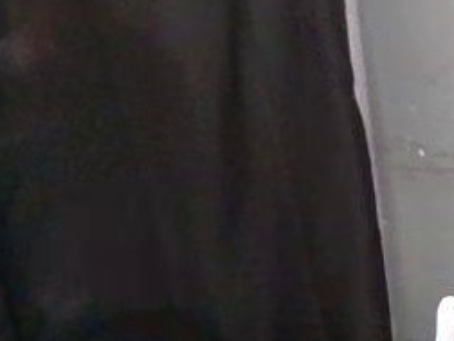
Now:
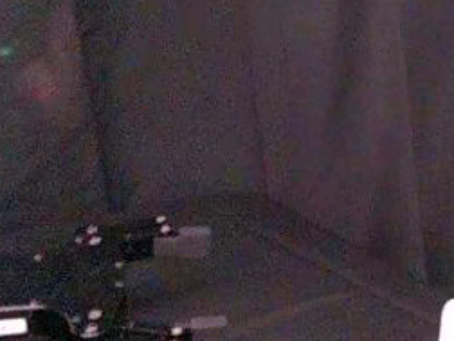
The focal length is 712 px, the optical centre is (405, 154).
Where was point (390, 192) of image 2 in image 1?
[288, 291]
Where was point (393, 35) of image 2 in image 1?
[274, 150]
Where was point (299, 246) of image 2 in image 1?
out of view
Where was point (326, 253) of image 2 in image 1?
out of view
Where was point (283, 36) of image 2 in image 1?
[171, 165]
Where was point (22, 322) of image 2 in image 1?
out of view
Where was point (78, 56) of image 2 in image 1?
out of view
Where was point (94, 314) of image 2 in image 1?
out of view
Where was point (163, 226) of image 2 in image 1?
out of view
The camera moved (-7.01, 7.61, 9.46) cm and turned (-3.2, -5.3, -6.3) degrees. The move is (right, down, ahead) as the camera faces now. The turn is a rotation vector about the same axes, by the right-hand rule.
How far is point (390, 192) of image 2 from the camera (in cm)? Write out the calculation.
In image 1: (288, 291)
Lens distortion: small
Without the rotation = (288, 291) rotated by (3.2, 5.3, 6.3) degrees = (344, 239)
Disparity in y = 239 - 192 = 47 px
Pixels from centre = 239 - 154 = 85 px
Depth = (focal length × move down - pixels from centre × move ahead) / disparity = (712 × 7.61 - 85 × 9.46) / 47 = (5418.32 - 804.1) / 47 = 4614.22 / 47 = 98.2 cm
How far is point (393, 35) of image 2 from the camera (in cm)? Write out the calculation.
In image 1: (274, 150)
Lens distortion: small
Without the rotation = (274, 150) rotated by (3.2, 5.3, 6.3) degrees = (344, 100)
Disparity in y = 100 - 35 = 65 px
Pixels from centre = 100 - 154 = -54 px
Depth = (focal length × move down - pixels from centre × move ahead) / disparity = (712 × 7.61 - (-54) × 9.46) / 65 = (5418.32 - (-510.84)) / 65 = 5929.16 / 65 = 91.2 cm
